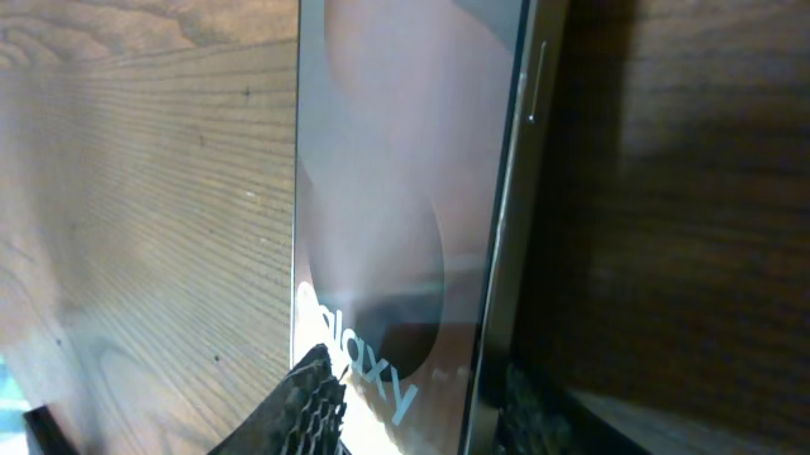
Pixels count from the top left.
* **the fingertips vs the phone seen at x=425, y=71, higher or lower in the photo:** lower
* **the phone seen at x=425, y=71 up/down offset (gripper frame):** up by 6.5 centimetres
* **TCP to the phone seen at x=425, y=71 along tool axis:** 1.3 centimetres
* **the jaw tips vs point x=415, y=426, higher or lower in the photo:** higher
